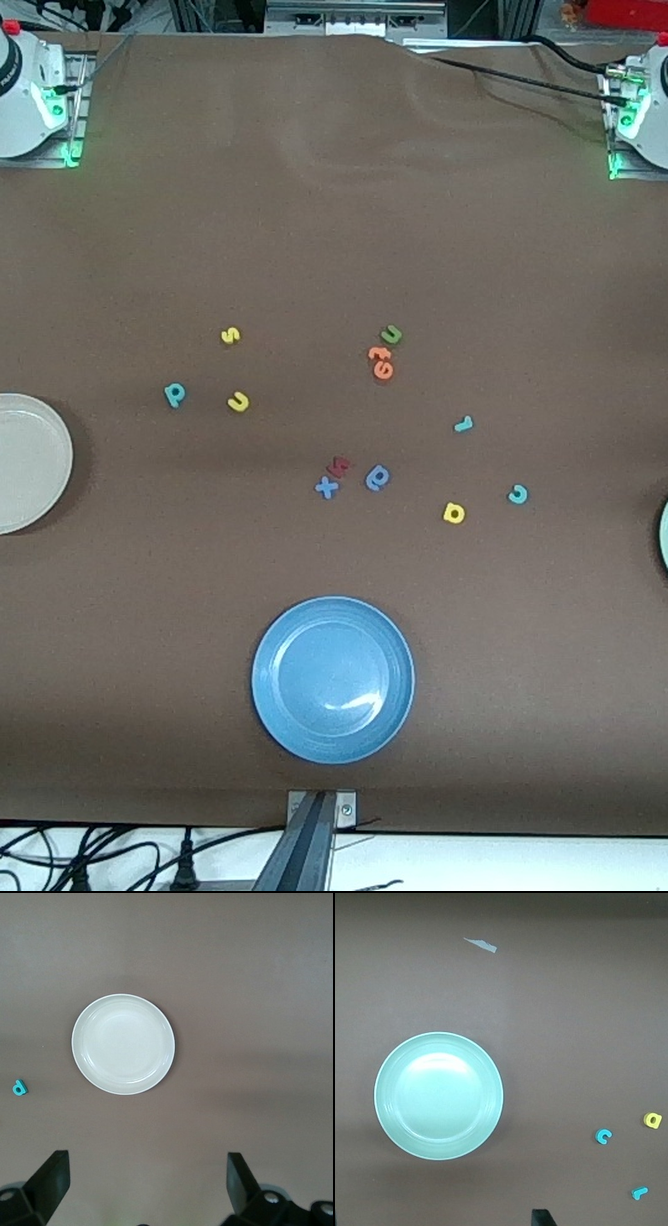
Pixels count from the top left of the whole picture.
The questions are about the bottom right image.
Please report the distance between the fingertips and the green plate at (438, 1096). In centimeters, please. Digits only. 36.6
